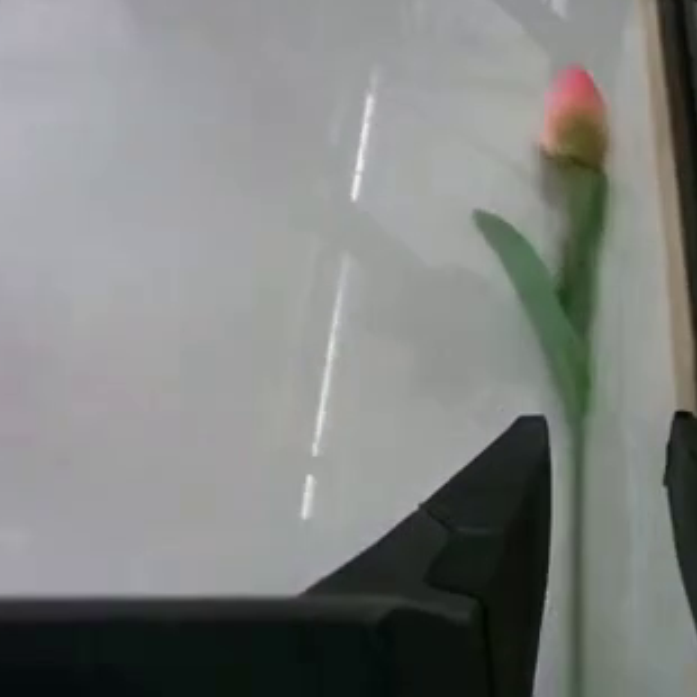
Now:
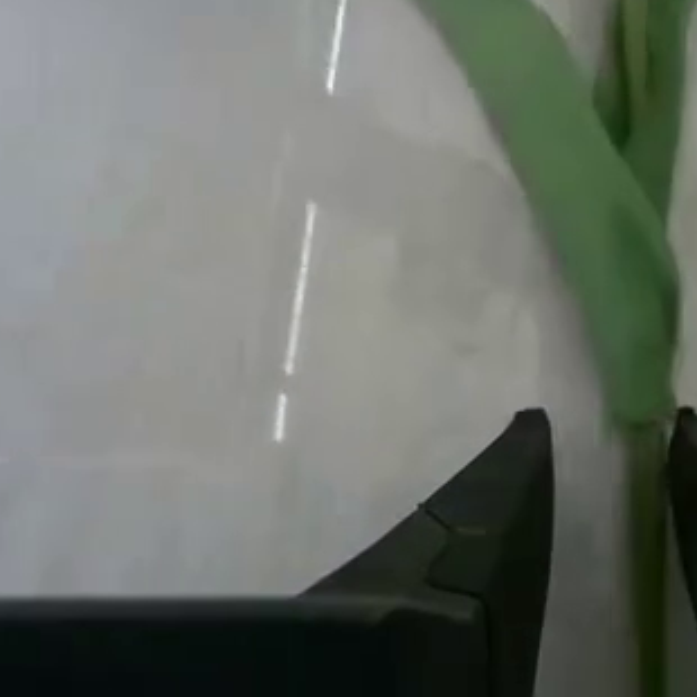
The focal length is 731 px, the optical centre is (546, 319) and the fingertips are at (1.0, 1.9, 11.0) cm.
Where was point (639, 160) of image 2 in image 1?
[580, 323]
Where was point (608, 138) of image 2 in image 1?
[559, 305]
